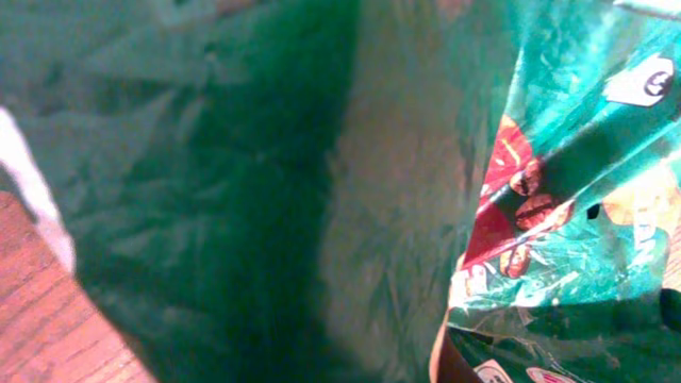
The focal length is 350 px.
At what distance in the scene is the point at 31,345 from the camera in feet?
0.398

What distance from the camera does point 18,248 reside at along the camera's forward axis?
11.1cm

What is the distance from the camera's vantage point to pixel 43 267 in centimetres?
11.4

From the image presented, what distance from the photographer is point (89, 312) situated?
12.2 centimetres

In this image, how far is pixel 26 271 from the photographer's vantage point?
0.372 feet

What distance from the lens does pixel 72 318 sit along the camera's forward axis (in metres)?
0.121

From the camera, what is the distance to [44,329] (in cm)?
12.1

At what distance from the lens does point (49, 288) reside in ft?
0.382
